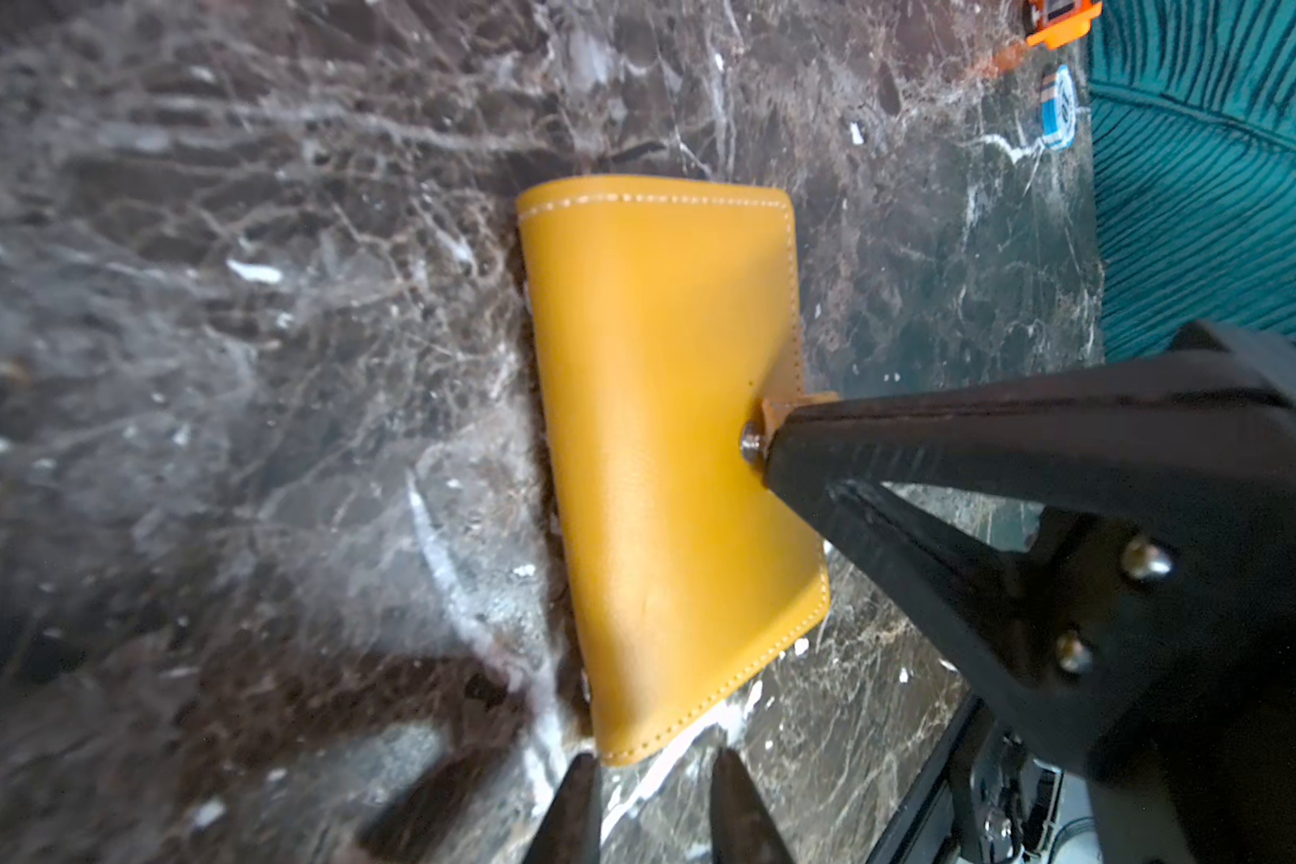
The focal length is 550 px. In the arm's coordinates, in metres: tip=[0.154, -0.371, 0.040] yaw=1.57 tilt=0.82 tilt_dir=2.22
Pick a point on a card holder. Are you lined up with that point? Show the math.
Card holder: pixel (671, 438)
Where the gripper would land if lowered vertically: (560, 727)
Gap right in the image ≈ 0.015 m
Gap up in the image ≈ 0.057 m
Image right, in the arm's axes = (cos(yaw), sin(yaw)) = (cos(1.57), sin(1.57)) = (0.001, 1.000)
Image up, in the arm's axes = (-sin(yaw), cos(yaw)) = (-1.000, 0.001)
Move = gap right × image right + gap up × image up = 0.015 × (0.001, 1.000) + 0.057 × (-1.000, 0.001) = (-0.057, 0.015) m
Goal = tip + move = (0.154, -0.371) + (-0.057, 0.015) = (0.097, -0.356) m
Length of the move = √((-0.057)² + 0.015²) = 0.059 m
Lined up (within 0.02 m)? 0.059 ≥ 0.02, so no
